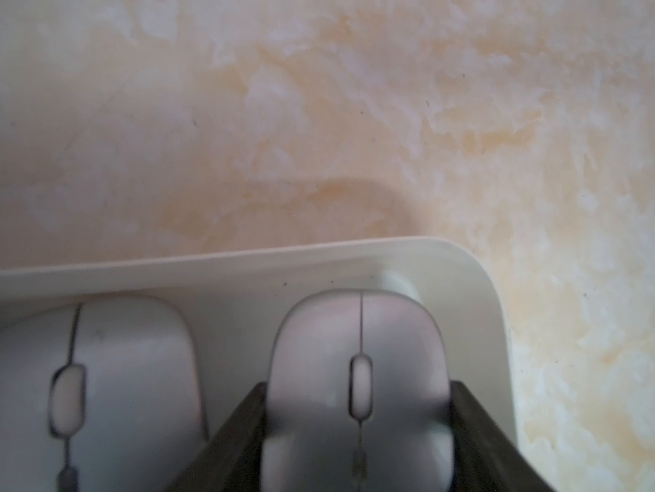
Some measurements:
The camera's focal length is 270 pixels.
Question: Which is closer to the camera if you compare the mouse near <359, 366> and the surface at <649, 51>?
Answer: The mouse near <359, 366>.

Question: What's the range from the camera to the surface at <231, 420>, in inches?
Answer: 3.1 inches.

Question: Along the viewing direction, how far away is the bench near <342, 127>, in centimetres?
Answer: 12.5 centimetres.

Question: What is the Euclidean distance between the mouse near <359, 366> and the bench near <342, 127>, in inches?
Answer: 3.7 inches.

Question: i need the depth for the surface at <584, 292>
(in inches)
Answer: 5.6 inches.

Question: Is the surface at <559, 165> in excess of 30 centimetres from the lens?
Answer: No.

